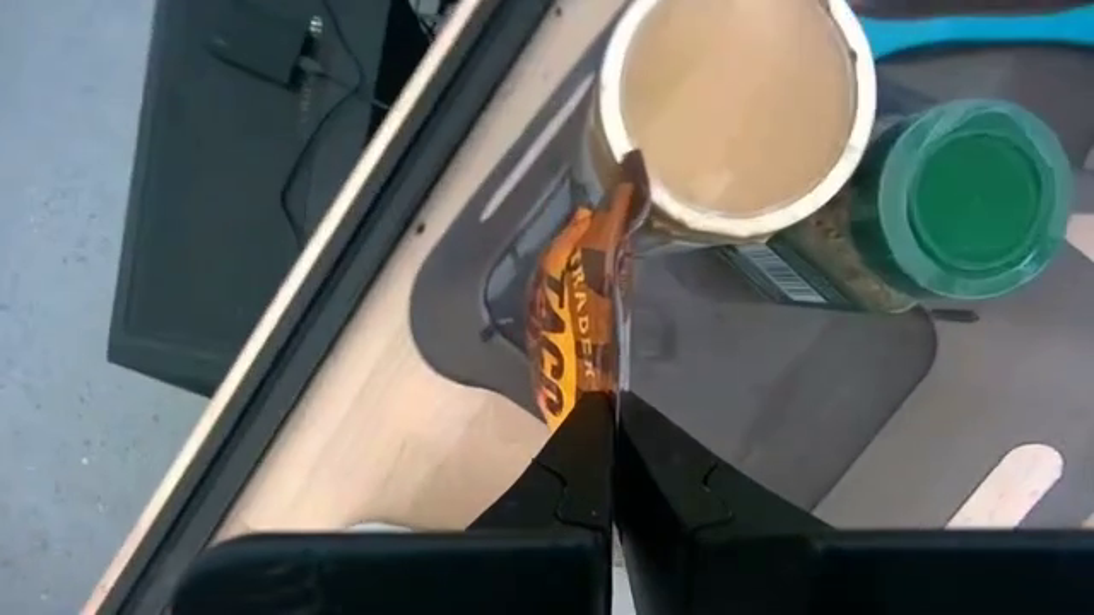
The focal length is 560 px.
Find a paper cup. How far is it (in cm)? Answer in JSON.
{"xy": [732, 105], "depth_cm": 11.2}
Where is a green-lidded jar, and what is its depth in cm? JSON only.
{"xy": [975, 193], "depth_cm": 11.8}
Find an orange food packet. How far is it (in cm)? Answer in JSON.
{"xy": [573, 325], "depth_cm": 12.8}
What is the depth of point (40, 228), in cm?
102.4
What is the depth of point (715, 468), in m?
0.072
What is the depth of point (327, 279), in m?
0.214
